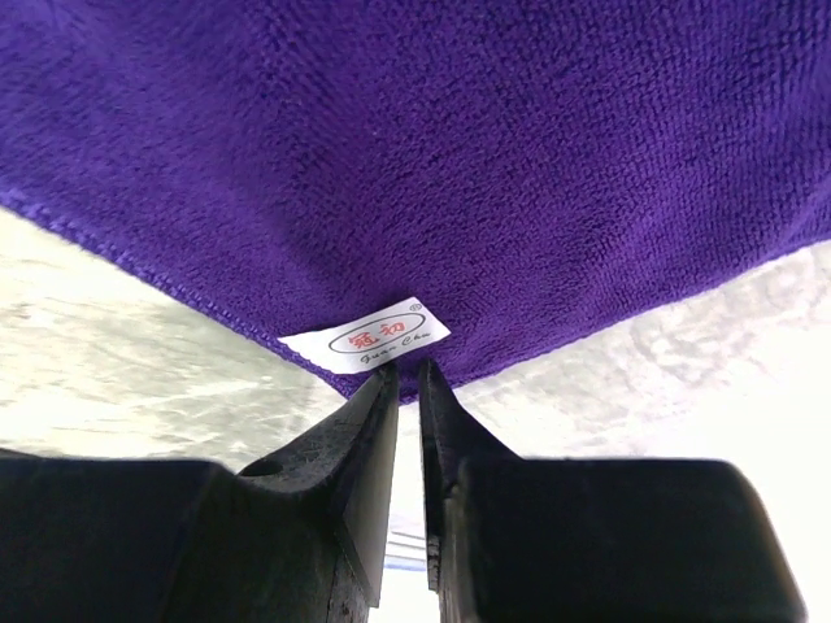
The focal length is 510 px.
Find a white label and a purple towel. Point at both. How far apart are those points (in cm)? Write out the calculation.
White label: pixel (383, 338), depth ~ 12.9 cm
Purple towel: pixel (456, 143), depth ~ 8.7 cm
Difference in the image plane ~ 3.9 cm
Depth difference = 12.9 - 8.7 = 4.2 cm
Distance = sqrt(difference in the image plane**2 + depth difference**2) = sqrt(3.9**2 + 4.2**2) = 5.7 cm
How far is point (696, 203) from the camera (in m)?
0.105
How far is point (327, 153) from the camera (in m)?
0.084
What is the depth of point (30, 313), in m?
0.108
